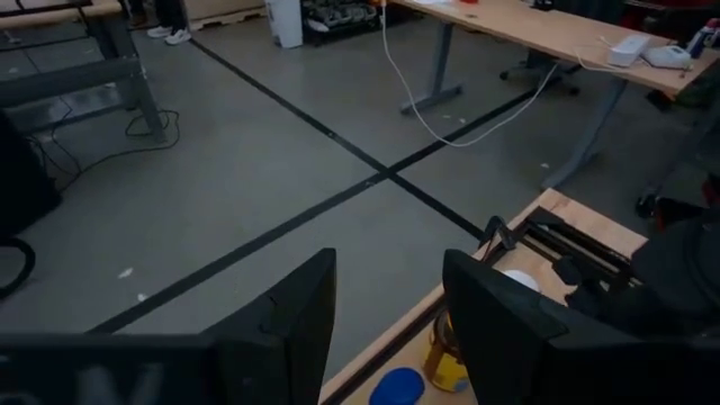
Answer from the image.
how far is the hand from the blue cap near (406, 387) at the finger tips
Measure in cm. Answer: 33.7 centimetres
